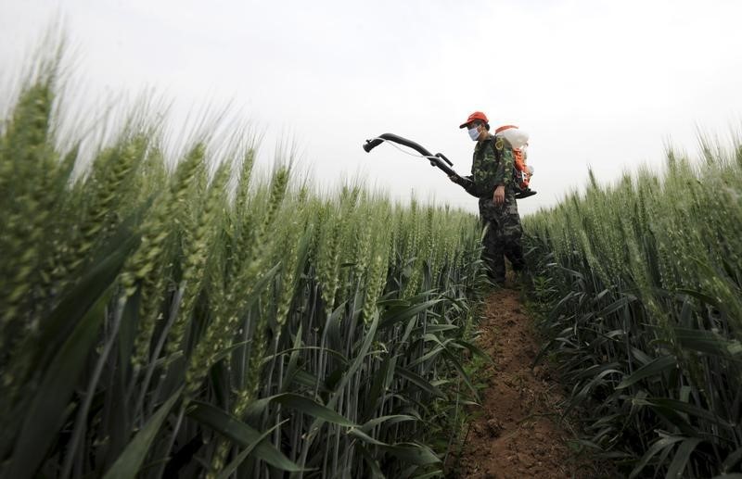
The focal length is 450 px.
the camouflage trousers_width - 1.2 feet
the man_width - 1.4 feet
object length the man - 5.5 feet
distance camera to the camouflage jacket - 14.2 feet
